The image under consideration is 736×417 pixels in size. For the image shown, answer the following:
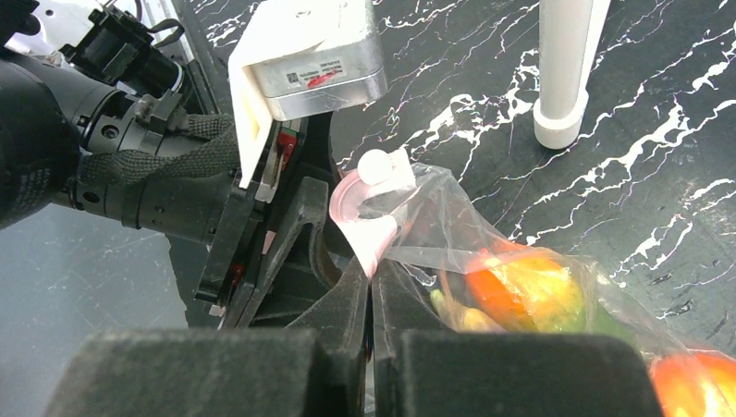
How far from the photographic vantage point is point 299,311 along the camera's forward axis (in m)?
0.203

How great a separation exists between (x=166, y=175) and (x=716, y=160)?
358 mm

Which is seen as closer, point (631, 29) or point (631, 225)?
point (631, 225)

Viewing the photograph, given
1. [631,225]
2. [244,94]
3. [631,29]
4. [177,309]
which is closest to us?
[244,94]

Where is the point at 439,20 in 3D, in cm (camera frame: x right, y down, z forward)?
(7.6, -19.9, 42.2)

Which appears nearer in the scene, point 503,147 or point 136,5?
point 503,147

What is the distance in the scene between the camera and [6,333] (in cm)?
54.7

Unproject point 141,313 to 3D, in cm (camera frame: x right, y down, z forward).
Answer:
(-25.9, 12.0, 45.9)

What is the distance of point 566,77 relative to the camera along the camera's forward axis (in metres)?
0.245

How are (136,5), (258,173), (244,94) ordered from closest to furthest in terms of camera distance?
(244,94)
(258,173)
(136,5)

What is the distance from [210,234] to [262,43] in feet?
0.299

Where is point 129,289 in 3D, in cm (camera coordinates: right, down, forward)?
(-28.3, 9.7, 47.8)

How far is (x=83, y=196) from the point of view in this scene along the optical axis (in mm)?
166

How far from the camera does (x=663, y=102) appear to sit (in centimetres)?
31.0

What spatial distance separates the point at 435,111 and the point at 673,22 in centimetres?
20.8

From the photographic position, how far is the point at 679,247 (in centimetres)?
27.7

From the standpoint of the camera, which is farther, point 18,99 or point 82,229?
point 82,229

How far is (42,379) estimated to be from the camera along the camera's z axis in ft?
1.607

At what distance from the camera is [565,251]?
305 millimetres

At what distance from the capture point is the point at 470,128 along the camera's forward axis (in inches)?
14.55

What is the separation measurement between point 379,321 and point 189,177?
0.122 metres

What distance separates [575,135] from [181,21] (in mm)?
589

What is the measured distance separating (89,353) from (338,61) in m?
0.113
